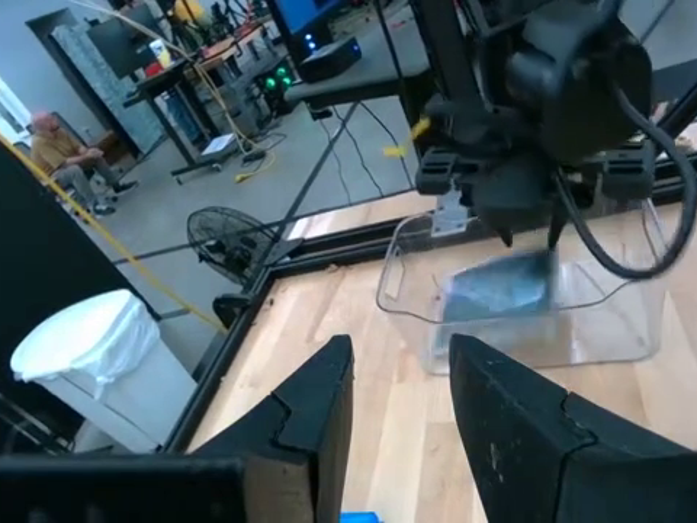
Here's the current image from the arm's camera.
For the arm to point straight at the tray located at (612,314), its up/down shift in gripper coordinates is 117 millimetres down.
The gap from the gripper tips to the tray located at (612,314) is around 354 millimetres.
